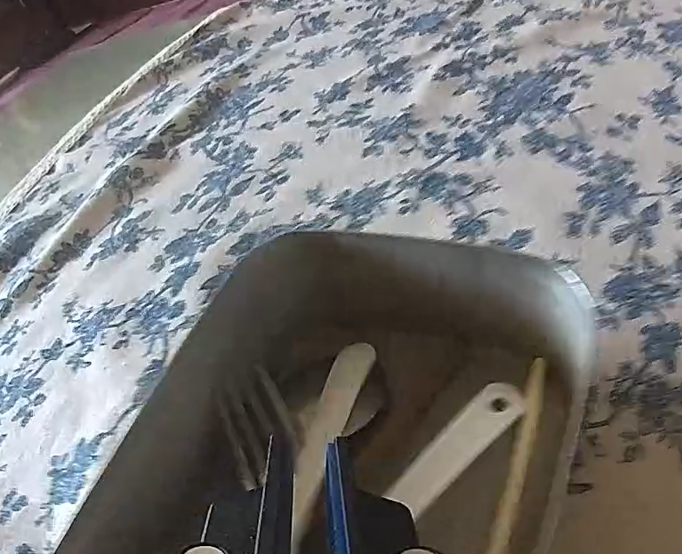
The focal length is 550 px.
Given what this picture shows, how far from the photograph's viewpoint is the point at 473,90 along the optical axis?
1.147 ft

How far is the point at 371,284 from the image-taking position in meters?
0.202

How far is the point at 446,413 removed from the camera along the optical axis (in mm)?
190

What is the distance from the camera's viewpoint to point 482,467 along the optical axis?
0.172 meters

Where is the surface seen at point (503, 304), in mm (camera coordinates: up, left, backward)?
(-9, -54, -178)

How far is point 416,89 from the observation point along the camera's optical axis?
36.8 cm

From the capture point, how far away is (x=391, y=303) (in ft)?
0.671

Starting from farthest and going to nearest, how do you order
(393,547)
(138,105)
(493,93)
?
(138,105), (493,93), (393,547)

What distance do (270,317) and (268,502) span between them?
0.115 meters

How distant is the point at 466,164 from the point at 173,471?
0.712 feet

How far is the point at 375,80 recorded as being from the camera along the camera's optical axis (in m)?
0.392

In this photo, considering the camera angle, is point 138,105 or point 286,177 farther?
point 138,105

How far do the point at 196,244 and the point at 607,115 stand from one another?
0.259m

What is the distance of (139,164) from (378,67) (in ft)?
0.647

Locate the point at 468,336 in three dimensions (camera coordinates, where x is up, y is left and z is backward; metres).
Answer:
(-0.022, -0.048, -0.200)

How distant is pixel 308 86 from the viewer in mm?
414

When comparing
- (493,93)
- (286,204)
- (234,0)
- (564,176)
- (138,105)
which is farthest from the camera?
(234,0)

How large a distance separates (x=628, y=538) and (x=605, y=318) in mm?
90

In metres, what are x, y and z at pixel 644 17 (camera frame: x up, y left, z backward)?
(0.231, -0.267, -0.388)

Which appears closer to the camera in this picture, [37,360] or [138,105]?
[37,360]

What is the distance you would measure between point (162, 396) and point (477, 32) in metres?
0.395

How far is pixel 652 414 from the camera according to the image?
0.169 m

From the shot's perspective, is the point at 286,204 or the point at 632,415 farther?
the point at 286,204
